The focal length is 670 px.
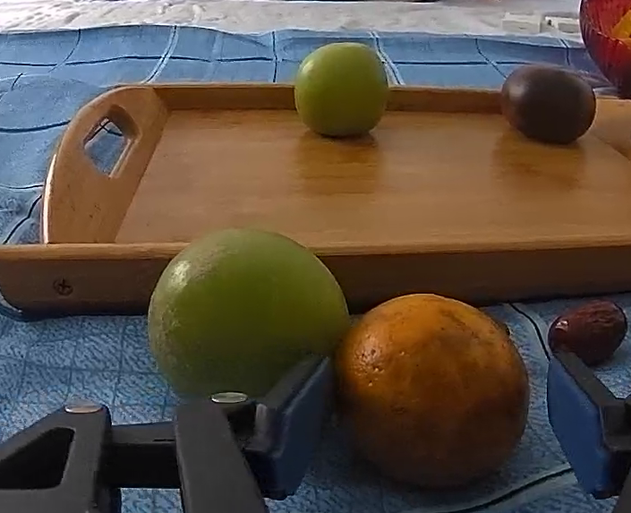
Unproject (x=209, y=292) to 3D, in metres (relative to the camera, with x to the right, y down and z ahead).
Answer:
(-0.029, 0.010, 0.181)

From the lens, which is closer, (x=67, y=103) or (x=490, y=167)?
(x=490, y=167)

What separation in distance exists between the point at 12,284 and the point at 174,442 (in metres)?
0.168

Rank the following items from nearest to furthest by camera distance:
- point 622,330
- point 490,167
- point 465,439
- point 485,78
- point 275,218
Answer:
point 465,439
point 622,330
point 275,218
point 490,167
point 485,78

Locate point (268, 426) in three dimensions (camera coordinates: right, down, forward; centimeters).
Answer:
(-0.8, 2.8, 10.9)

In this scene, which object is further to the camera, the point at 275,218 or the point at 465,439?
the point at 275,218

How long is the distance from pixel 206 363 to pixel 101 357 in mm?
61

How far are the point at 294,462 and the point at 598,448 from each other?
0.051m

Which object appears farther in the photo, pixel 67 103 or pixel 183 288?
pixel 67 103

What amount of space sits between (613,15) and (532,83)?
322 millimetres

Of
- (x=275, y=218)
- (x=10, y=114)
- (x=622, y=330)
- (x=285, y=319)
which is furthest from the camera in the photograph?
(x=10, y=114)

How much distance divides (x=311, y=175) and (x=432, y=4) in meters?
0.917

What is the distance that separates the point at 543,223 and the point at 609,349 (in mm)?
109

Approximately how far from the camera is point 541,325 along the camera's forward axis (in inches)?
9.41

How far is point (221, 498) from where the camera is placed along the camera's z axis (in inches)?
3.09

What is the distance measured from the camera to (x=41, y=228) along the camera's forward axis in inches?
10.01

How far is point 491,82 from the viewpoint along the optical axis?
0.601 metres

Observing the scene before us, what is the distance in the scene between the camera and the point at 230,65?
0.609 m

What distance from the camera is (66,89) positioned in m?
0.491

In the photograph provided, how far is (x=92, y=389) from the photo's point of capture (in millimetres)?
209

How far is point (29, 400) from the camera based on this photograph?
200mm

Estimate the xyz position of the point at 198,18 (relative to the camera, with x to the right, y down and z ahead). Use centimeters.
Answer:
(-18.2, -34.3, 93.3)

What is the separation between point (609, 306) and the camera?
222mm
